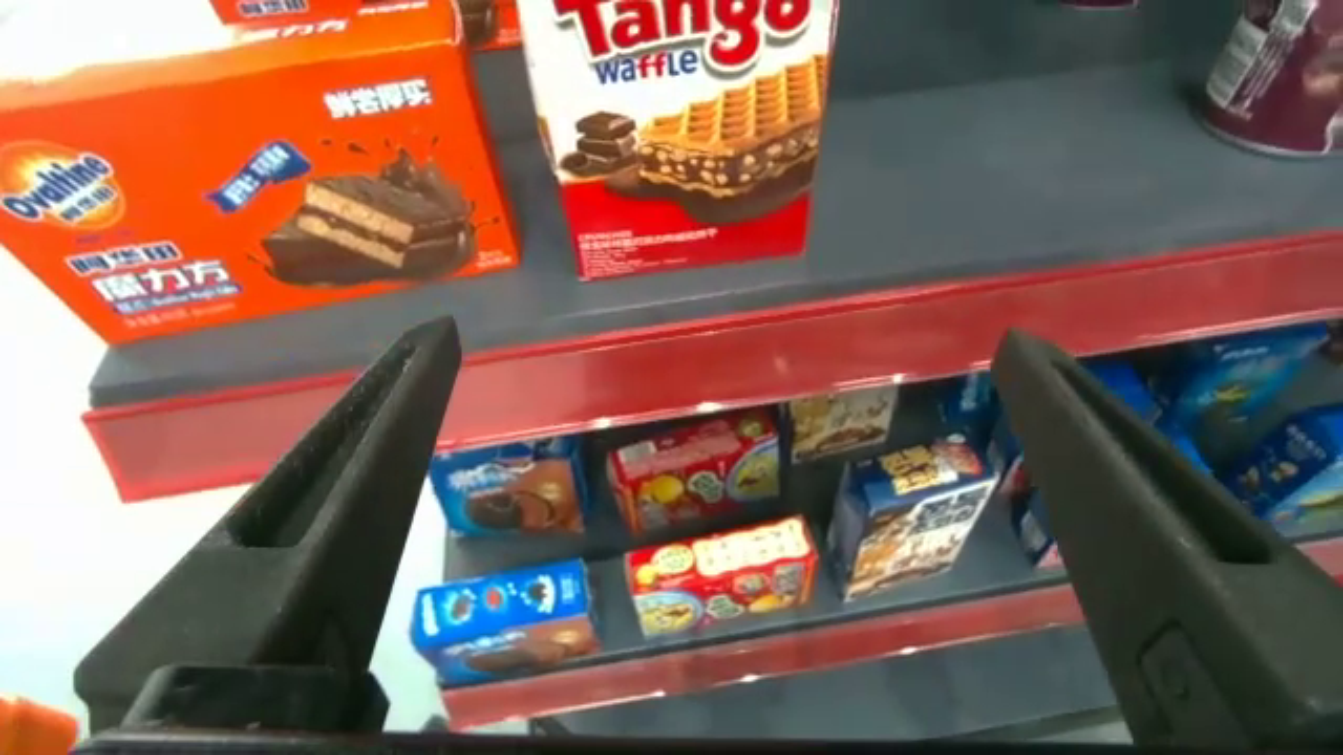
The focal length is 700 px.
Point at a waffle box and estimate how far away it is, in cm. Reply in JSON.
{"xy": [678, 84], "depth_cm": 22.7}
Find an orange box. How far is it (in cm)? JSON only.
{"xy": [706, 579], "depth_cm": 53.9}
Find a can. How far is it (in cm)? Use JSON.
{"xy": [1274, 82], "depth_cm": 31.5}
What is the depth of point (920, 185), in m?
0.323
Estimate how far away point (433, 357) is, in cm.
11.4
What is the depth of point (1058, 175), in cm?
32.7
